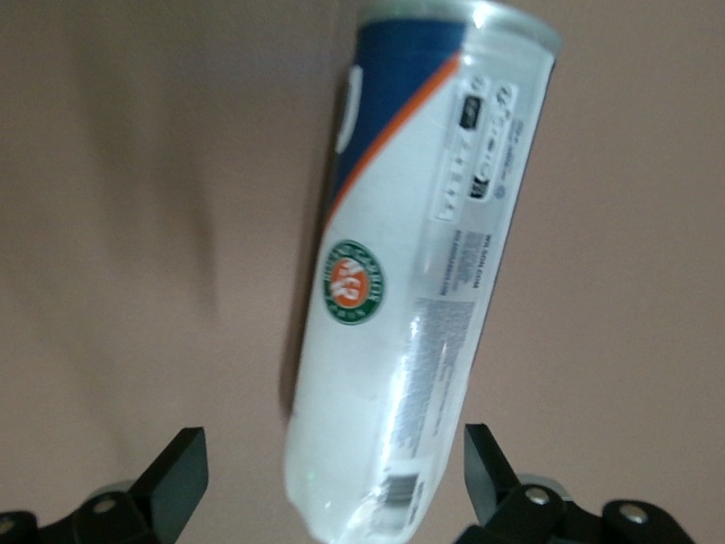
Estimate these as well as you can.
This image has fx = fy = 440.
Given the surface at [656, 173] and the surface at [359, 170], return the one closer to the camera.
The surface at [359, 170].
How far does the surface at [159, 51] lie from the point of view of this shot?
Approximately 18 centimetres.
How far is the surface at [224, 439] beyond the surface at [332, 473] as seen from the camera?
Approximately 7 centimetres.
